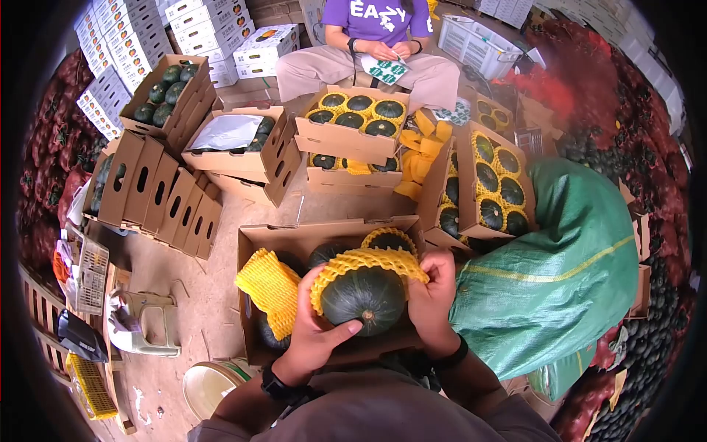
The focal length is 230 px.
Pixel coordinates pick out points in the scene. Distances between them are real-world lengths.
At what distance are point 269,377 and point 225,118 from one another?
2.802ft

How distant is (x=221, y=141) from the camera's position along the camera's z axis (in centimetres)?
62.2

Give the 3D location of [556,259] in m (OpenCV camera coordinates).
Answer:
(0.433, 0.094, 0.353)

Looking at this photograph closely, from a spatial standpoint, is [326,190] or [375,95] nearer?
[375,95]

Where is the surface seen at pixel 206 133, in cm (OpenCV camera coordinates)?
(-57.2, -31.0, 65.0)

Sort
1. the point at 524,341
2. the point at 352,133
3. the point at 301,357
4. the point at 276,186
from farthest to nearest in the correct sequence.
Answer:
the point at 276,186, the point at 352,133, the point at 524,341, the point at 301,357

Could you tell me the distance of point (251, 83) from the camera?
983 mm

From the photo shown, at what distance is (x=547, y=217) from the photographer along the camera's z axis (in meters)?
0.476

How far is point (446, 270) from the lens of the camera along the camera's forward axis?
9.91 inches

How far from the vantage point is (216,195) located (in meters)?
0.865

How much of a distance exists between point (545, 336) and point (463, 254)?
0.358 meters

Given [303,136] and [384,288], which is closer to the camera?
[384,288]

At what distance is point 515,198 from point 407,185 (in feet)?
1.502

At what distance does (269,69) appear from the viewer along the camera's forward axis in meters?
0.891

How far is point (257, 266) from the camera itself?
13.30 inches

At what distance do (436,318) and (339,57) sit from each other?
3.382 feet

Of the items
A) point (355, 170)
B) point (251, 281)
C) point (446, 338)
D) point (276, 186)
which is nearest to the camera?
point (446, 338)

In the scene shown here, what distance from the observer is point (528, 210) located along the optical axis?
0.554m

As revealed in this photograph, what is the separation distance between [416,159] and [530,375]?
1097mm

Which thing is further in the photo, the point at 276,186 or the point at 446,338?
the point at 276,186

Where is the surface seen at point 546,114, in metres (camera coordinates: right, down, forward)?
(1.134, -0.626, 0.928)

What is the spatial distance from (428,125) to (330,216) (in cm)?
63.0

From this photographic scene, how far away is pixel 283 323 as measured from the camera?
317 mm
